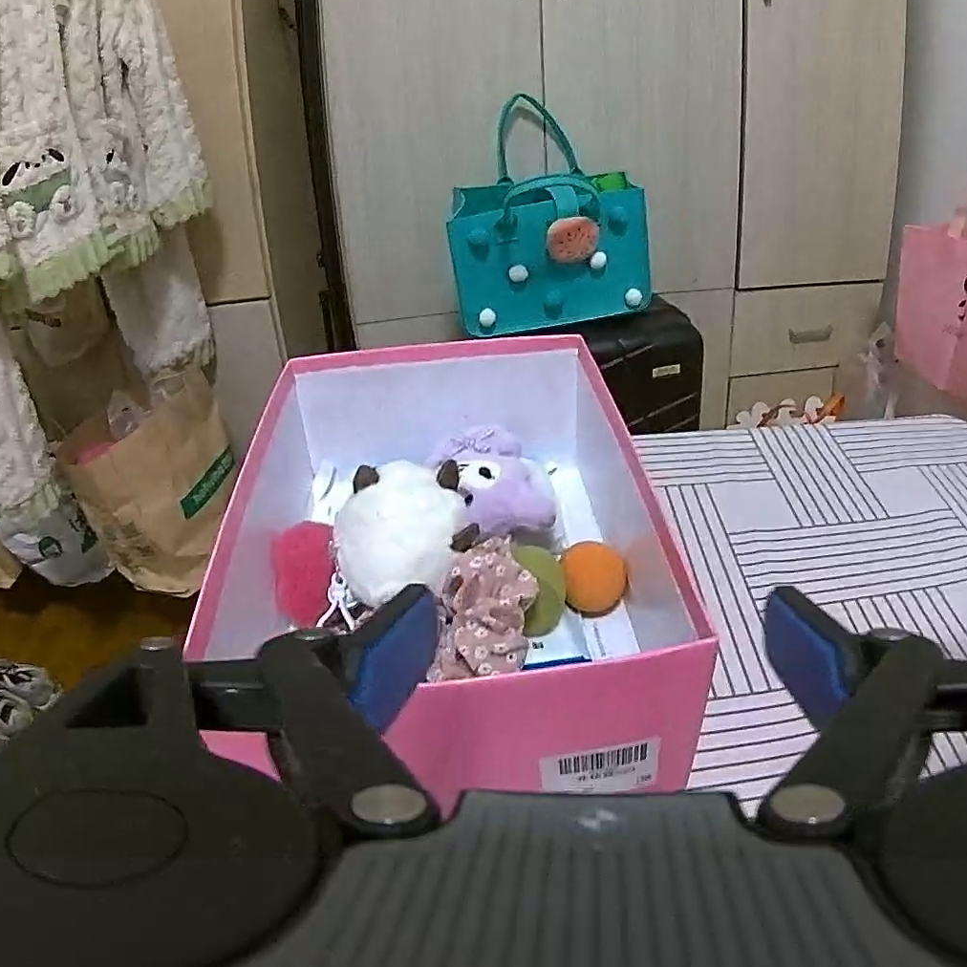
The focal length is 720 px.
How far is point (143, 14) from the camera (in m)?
0.818
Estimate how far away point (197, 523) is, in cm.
108.3
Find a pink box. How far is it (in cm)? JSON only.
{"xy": [623, 715], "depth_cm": 26.2}
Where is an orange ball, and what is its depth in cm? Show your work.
Position in the image: (591, 568)
Endpoints: (589, 542), (601, 615)
Apparent size = √((601 − 589)² + (615 − 542)²) = 74 px
Physical size ≈ 4.3 cm
Distance = focal length × physical size ÷ apparent size = 720 × 4.3 ÷ 74 = 41.8 cm
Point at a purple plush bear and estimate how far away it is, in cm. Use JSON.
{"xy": [506, 490], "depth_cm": 42.9}
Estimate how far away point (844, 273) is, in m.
1.363
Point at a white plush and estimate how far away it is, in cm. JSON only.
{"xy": [395, 528], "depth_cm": 35.5}
